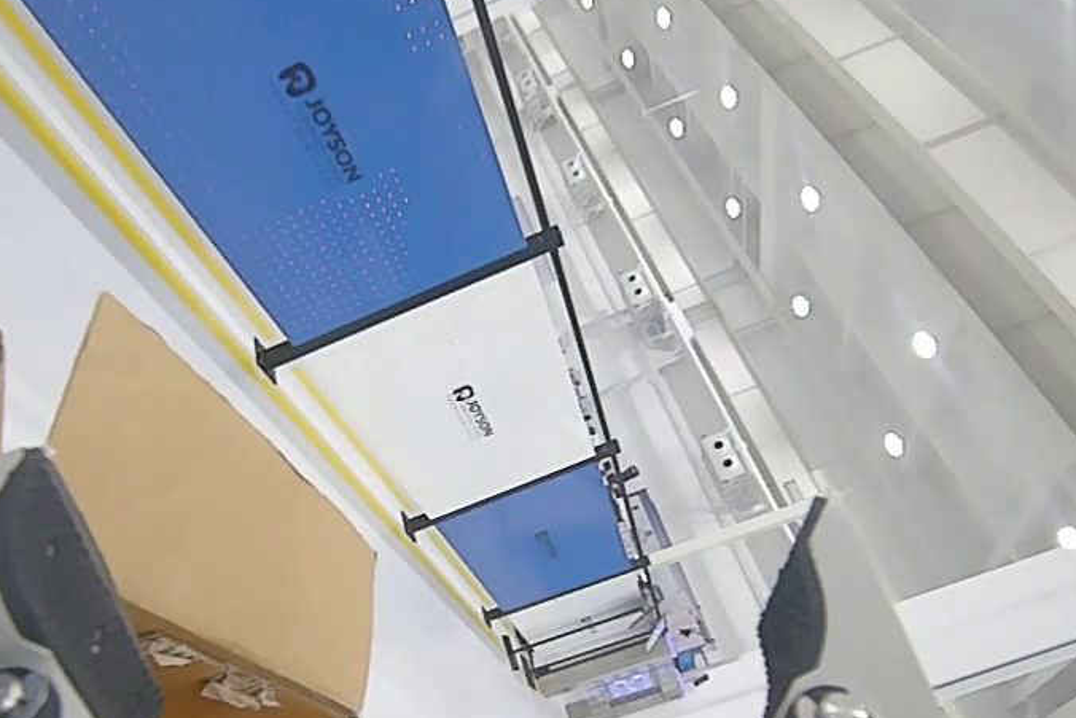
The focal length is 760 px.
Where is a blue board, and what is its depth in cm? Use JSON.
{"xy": [247, 2], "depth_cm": 184.5}
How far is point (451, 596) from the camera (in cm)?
418.1
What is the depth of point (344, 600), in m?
0.512
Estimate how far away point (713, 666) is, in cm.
700.2
